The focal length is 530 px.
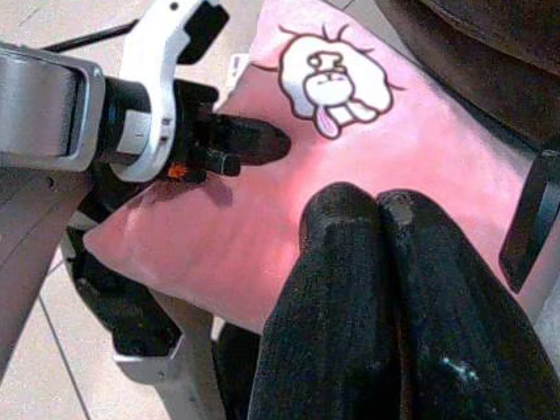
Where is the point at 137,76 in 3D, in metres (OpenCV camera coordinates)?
(-0.076, -0.072, 0.288)

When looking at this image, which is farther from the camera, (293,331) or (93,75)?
(93,75)

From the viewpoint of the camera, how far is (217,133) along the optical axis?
0.31 m

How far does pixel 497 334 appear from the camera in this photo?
0.196ft

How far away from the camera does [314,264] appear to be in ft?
0.23

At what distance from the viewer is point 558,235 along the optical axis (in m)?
0.15

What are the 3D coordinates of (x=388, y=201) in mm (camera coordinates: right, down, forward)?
(18, -1, 84)

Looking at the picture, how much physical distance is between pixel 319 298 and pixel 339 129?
0.31m

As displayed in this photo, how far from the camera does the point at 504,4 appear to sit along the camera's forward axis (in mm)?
320

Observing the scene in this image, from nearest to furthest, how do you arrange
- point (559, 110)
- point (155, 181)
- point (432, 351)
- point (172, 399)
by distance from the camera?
point (432, 351) < point (155, 181) < point (559, 110) < point (172, 399)

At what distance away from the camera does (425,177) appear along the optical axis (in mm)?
360

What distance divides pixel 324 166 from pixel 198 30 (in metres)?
0.12

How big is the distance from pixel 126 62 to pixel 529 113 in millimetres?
349

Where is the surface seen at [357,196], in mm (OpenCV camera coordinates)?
(13, -2, 86)

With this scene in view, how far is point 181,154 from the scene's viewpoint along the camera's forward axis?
11.62 inches

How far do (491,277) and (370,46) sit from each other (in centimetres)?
33.9

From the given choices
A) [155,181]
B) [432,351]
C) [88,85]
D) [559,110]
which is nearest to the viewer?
[432,351]

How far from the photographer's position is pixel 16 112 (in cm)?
23.3

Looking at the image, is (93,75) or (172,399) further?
(172,399)

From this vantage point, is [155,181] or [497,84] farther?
[497,84]

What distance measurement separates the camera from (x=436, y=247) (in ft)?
0.23

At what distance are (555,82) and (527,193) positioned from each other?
208mm

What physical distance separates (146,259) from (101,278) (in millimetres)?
67
